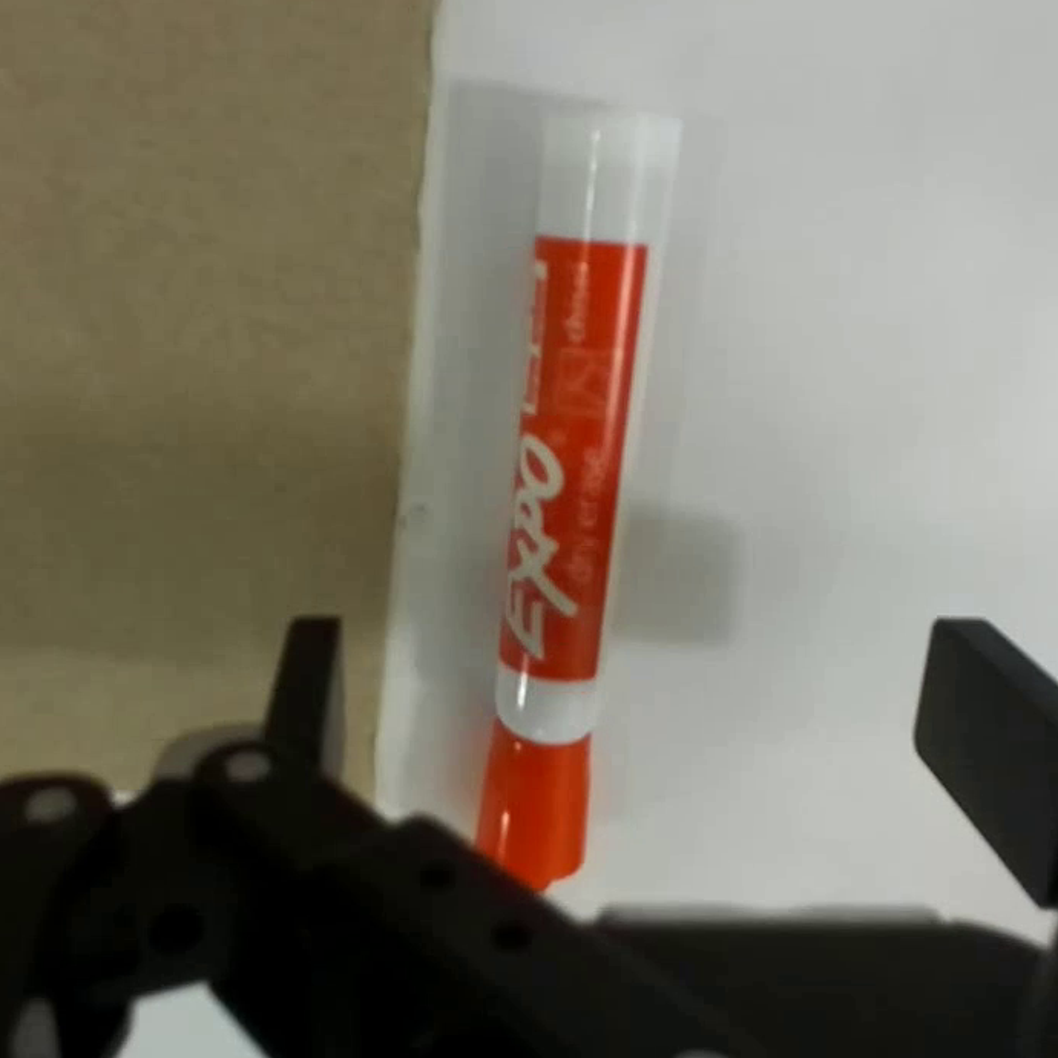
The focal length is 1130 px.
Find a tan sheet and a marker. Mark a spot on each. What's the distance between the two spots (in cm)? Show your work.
Tan sheet: at (37, 192), depth ≈ 15.8 cm
Marker: at (611, 146), depth ≈ 14.8 cm
Gap across the image ≈ 7.9 cm
Depth gap = 15.8 - 14.8 = 1.0 cm
Total distance = sqrt(gap across the image^2 + depth gap^2) = sqrt(7.9^2 + 1.0^2) = 8.0 cm
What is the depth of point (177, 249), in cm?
16.1
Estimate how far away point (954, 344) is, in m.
0.172
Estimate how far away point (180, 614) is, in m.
0.177
